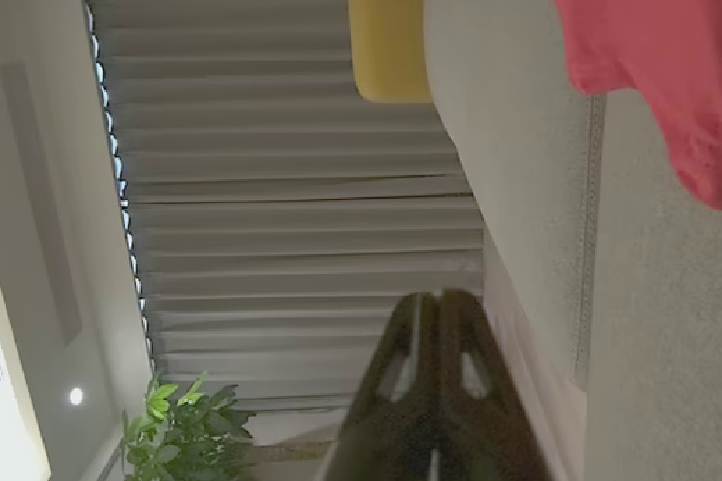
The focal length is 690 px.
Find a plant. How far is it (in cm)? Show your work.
Location: (185, 441)
Opposite edges: (122, 468), (245, 455)
Apparent span = √((245 - 122)² + (468 - 455)²) = 124 px
Actual span ≈ 60.0 cm
Depth = focal length × actual span / apparent span = 690 × 60.0 / 124 = 333.9 cm
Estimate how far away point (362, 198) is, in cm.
377.8
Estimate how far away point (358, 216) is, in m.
3.812
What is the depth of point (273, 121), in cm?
361.4
